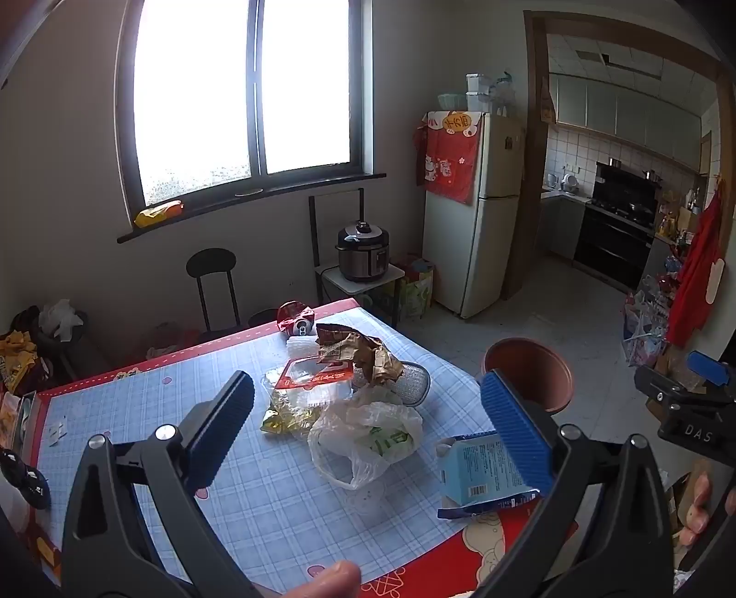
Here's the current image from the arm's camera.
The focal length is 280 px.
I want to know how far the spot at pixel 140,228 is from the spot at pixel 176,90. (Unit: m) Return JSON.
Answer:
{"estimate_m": 0.722}
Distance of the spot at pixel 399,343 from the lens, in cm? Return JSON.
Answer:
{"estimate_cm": 64.6}
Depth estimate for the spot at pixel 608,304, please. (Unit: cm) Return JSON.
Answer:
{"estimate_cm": 205.1}
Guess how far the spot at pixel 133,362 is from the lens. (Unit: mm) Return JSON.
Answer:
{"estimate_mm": 1053}
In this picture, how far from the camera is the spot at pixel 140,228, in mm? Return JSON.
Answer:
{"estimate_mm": 970}
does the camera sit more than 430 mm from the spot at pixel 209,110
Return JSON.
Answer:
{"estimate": true}
